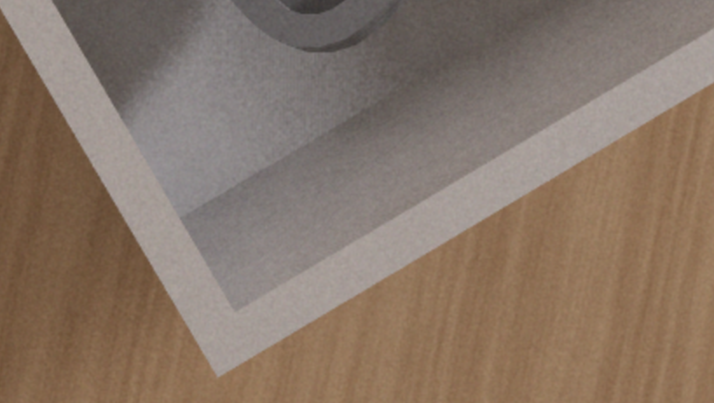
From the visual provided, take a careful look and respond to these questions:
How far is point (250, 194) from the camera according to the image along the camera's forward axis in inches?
22.97

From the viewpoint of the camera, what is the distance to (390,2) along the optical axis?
55.8 centimetres

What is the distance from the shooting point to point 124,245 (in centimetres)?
62.7

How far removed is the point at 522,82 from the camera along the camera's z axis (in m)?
0.496

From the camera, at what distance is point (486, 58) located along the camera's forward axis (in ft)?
1.914
